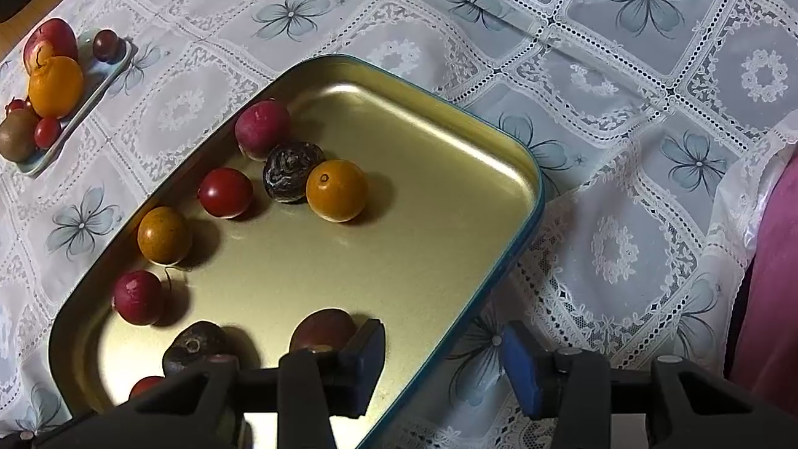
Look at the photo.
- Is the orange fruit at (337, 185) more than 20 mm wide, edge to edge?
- yep
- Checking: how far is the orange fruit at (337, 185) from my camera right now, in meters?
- 0.249 m
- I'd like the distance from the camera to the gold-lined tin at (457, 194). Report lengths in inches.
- 10.9 in
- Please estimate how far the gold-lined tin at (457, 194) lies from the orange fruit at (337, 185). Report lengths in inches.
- 2.9 in
